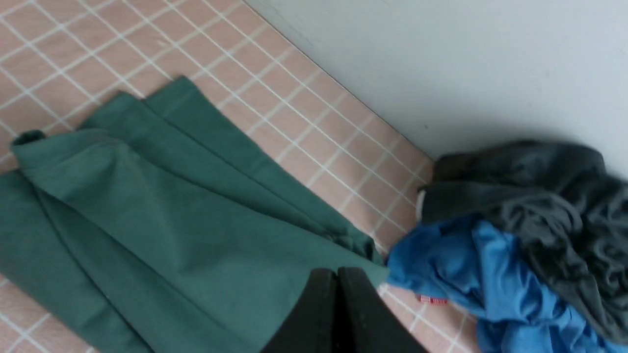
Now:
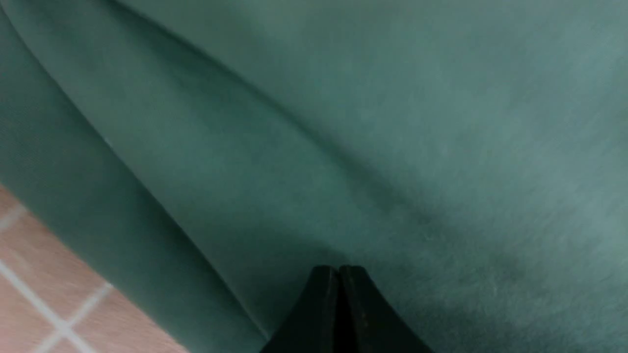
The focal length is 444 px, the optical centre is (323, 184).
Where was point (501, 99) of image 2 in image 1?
[253, 292]
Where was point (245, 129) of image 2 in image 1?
[170, 297]
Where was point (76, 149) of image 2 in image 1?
[97, 300]
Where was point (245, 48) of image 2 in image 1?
[173, 270]
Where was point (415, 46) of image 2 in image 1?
[230, 274]
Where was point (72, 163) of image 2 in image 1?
[95, 306]
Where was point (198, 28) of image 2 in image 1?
[157, 262]
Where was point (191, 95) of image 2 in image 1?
[151, 285]
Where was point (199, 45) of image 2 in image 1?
[156, 267]
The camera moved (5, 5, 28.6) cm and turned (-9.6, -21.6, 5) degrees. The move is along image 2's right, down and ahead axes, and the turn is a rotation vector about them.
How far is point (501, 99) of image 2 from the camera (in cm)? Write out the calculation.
Match in image 1: (253, 292)
Lens distortion: small
Without the rotation = (253, 292) rotated by (9.6, 21.6, -5) degrees = (429, 214)
Parallax in y = 214 - 99 = 115 px
Pixels from centre = 214 - 184 = 30 px
Depth = (focal length * move down - pixels from centre * move ahead) / parallax = (444 * 5 - 30 * 28.6) / 115 = (2220 - 858) / 115 = 1362 / 115 = 11.8 cm
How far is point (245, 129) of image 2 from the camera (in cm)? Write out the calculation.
Match in image 1: (170, 297)
Lens distortion: small
Without the rotation = (170, 297) rotated by (9.6, 21.6, -5) degrees = (351, 221)
Parallax in x = 351 - 245 = 106 px
Pixels from centre = 351 - 323 = 28 px
Depth = (focal length * move right - pixels from centre * move ahead) / parallax = (444 * 5 - 28 * 28.6) / 106 = (2220 - 800.8) / 106 = 1419.2 / 106 = 13.4 cm
